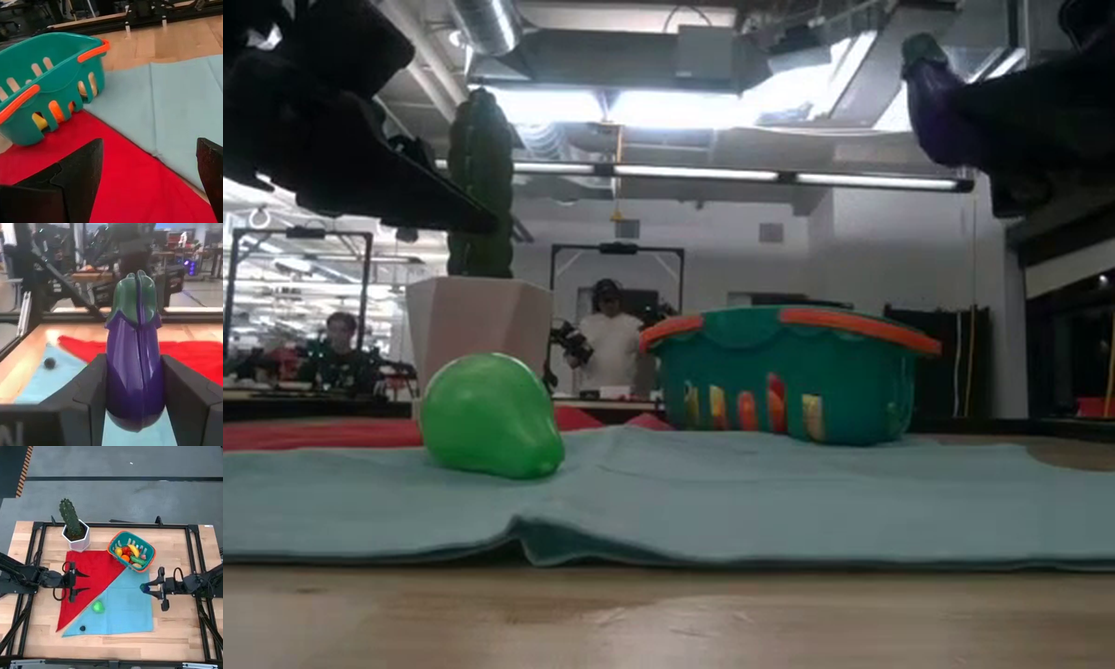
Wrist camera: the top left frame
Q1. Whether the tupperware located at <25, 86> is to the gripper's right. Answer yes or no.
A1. No.

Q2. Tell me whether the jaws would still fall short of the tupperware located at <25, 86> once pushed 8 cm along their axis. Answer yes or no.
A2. Yes.

